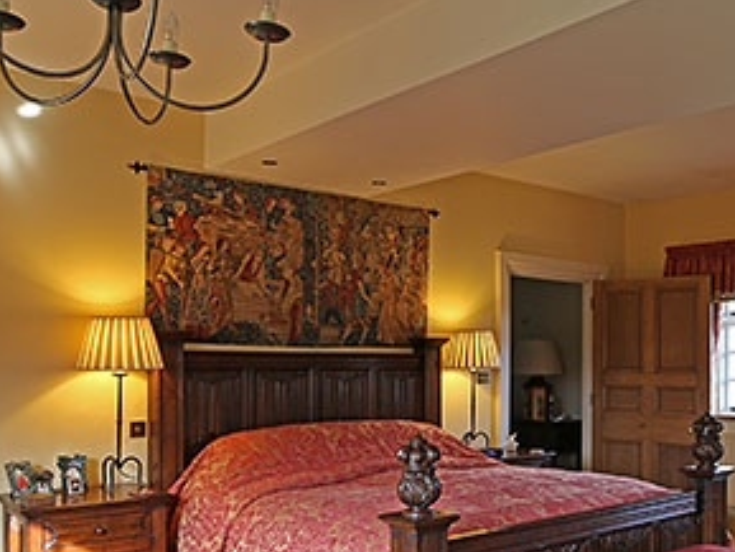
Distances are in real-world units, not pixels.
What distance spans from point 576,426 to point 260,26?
5.95 meters

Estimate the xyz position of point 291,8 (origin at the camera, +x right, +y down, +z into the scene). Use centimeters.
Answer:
(-27, -102, 337)

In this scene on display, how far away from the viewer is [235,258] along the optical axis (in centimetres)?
478

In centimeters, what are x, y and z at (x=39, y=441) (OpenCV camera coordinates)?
(-158, 82, 421)

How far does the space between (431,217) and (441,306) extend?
0.60m

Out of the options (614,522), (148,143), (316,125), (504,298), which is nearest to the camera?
(614,522)

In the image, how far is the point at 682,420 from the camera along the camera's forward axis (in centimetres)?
569

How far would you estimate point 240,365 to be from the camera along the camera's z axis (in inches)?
181

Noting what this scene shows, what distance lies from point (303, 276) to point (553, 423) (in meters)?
3.21

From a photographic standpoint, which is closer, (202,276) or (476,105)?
(476,105)

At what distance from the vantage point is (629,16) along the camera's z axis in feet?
8.22

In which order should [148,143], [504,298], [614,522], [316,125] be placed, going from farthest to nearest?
[504,298] → [148,143] → [316,125] → [614,522]

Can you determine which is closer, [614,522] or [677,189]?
[614,522]

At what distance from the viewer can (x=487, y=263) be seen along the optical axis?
228 inches

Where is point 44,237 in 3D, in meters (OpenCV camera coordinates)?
(-1.55, -0.17, 4.32)

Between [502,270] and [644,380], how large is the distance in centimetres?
141

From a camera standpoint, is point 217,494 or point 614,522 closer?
point 614,522

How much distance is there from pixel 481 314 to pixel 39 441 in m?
2.89

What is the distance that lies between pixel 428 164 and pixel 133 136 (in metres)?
1.54

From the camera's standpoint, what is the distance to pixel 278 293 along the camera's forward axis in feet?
16.0

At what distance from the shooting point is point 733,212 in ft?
19.7

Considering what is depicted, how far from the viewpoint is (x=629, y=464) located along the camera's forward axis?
19.7 feet

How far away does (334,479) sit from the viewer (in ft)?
13.1
